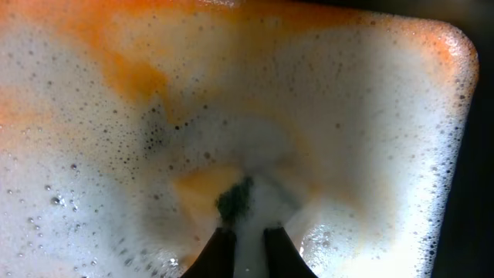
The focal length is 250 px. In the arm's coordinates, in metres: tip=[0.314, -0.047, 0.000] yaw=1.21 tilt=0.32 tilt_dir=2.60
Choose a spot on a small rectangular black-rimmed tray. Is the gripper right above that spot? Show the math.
Small rectangular black-rimmed tray: at (455, 93)
Where the gripper would land: (246, 228)
Offset right in the image ≈ 0.071 m
Offset up in the image ≈ 0.052 m
Image right, in the arm's axes = (cos(yaw), sin(yaw)) = (cos(1.21), sin(1.21)) = (0.353, 0.936)
Image up, in the arm's axes = (-sin(yaw), cos(yaw)) = (-0.936, 0.353)
Move = offset right × image right + offset up × image up = 0.071 × (0.353, 0.936) + 0.052 × (-0.936, 0.353) = (-0.024, 0.085) m
Goal = tip + move = (0.314, -0.047) + (-0.024, 0.085) = (0.290, 0.038) m
Length of the move = √((-0.024)² + 0.085²) = 0.088 m
Lined up (within 0.02 m)? 0.088 ≥ 0.02, so no
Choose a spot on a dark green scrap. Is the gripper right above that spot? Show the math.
Dark green scrap: at (233, 200)
Where the gripper would land: (246, 228)
Offset right in the image ≈ -0.005 m
Offset up in the image ≈ 0.014 m
Image right, in the arm's axes = (cos(yaw), sin(yaw)) = (cos(1.21), sin(1.21)) = (0.353, 0.936)
Image up, in the arm's axes = (-sin(yaw), cos(yaw)) = (-0.936, 0.353)
Move = offset right × image right + offset up × image up = -0.005 × (0.353, 0.936) + 0.014 × (-0.936, 0.353) = (-0.015, 0.000) m
Goal = tip + move = (0.314, -0.047) + (-0.015, 0.000) = (0.299, -0.047) m
Length of the move = √((-0.015)² + 0.000²) = 0.015 m
Lined up (within 0.02 m)? 0.015 < 0.02, so yes
